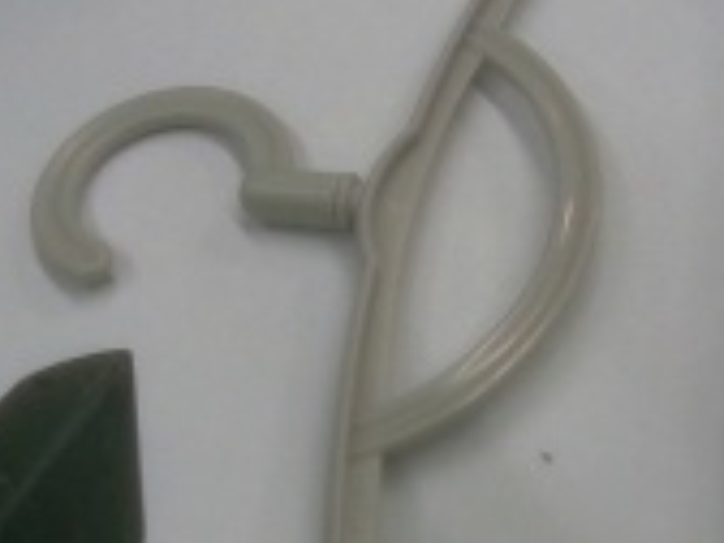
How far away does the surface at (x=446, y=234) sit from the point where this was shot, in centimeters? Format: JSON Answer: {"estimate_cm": 21.4}
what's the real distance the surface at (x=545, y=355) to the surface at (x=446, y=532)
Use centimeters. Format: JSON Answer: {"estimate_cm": 4.3}
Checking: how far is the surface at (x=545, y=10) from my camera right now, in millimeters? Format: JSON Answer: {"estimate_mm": 252}
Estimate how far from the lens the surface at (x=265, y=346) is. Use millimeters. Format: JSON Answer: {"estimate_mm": 202}
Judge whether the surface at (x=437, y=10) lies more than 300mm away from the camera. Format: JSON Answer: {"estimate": false}
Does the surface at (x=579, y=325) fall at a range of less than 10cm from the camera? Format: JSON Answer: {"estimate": false}
